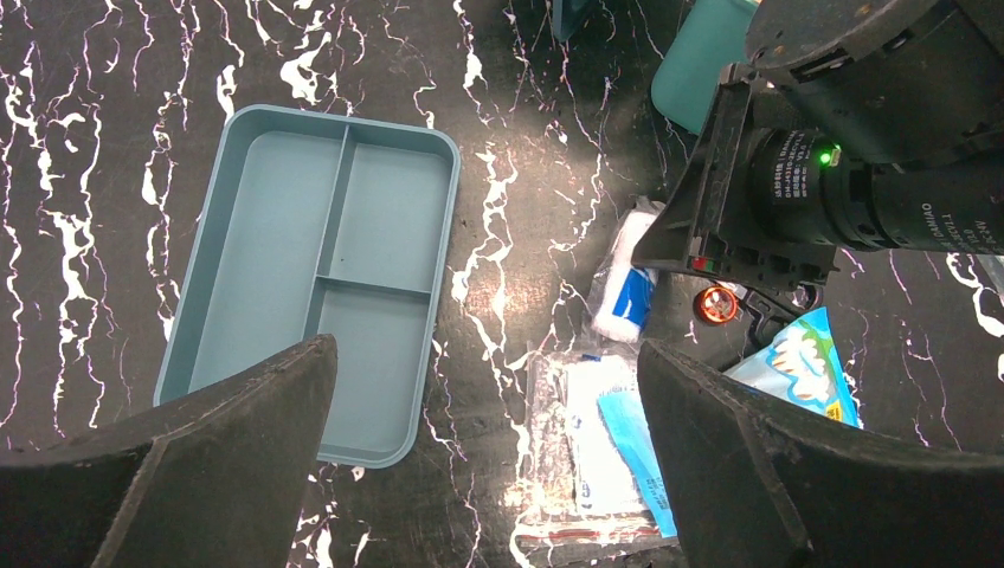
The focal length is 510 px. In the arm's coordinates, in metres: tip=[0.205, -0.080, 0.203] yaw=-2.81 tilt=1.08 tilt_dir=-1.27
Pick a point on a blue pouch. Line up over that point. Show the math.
Blue pouch: at (622, 408)
Going straight down, the gripper lands at: (475, 375)
Error right in the picture ≈ 0.089 m
Error up in the picture ≈ -0.021 m
Picture right, in the arm's axes = (cos(yaw), sin(yaw)) = (cos(-2.81), sin(-2.81)) = (-0.946, -0.326)
Picture up, in the arm's axes = (-sin(yaw), cos(yaw)) = (0.326, -0.946)
Move = error right × picture right + error up × picture up = 0.089 × (-0.946, -0.326) + (-0.021) × (0.326, -0.946) = (-0.091, -0.009) m
New position = tip + move = (0.205, -0.080) + (-0.091, -0.009) = (0.114, -0.089) m
Distance to move = √((-0.091)² + (-0.009)²) = 0.091 m
Lined up already (within 0.02 m)? 0.091 ≥ 0.02, so no
